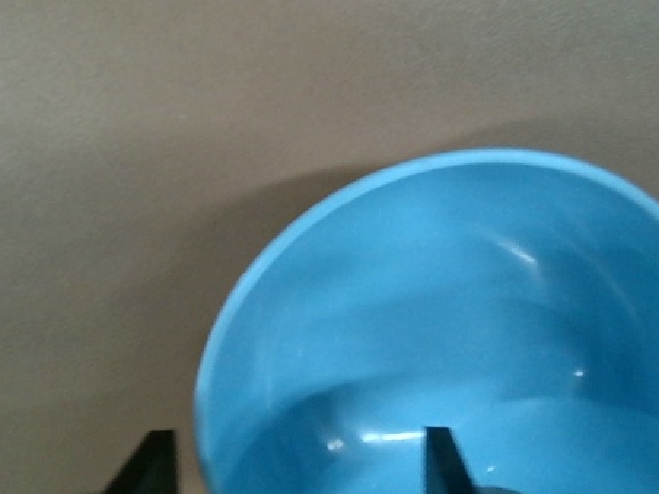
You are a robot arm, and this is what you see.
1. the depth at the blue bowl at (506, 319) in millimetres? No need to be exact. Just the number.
179
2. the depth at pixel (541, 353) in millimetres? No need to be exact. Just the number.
181
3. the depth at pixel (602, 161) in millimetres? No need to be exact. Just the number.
177
